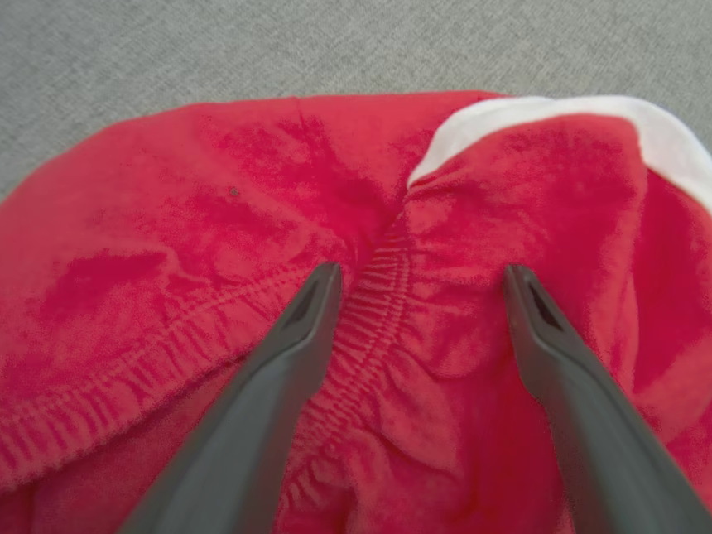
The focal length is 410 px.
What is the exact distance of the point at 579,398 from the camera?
0.205 feet

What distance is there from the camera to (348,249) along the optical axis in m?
0.122

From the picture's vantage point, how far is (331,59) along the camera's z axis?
5.61 inches

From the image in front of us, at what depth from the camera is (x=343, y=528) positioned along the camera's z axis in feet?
0.345

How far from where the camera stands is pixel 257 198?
12.0 centimetres

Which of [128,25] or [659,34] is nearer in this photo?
[128,25]

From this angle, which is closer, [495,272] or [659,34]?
[495,272]

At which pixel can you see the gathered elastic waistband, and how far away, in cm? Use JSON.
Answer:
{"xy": [369, 318], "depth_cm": 11.2}

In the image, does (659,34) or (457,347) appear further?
(659,34)

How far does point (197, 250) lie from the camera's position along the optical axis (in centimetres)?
11.2

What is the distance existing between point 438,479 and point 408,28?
153 mm

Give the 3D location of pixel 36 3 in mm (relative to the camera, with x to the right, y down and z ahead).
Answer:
(-110, -91, 144)

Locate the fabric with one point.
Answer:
(171, 242)

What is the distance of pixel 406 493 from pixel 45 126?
14.9 centimetres

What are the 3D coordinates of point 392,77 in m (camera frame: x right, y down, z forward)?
(0.013, -0.068, 0.142)

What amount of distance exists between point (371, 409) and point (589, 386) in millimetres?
59

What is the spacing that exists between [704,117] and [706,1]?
76 mm

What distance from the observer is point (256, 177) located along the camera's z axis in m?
0.124

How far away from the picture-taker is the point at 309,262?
0.118 metres
